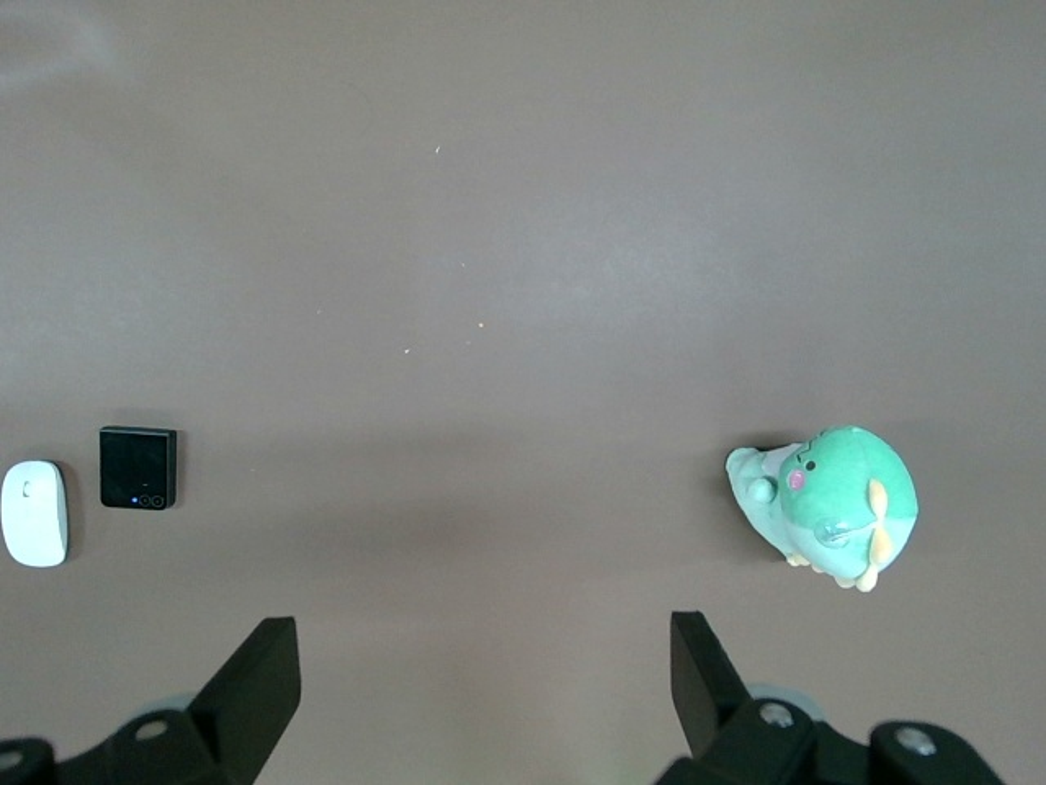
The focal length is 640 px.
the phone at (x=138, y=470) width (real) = 7.7 centimeters.
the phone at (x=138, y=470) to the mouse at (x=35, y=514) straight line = 11.7 centimeters.
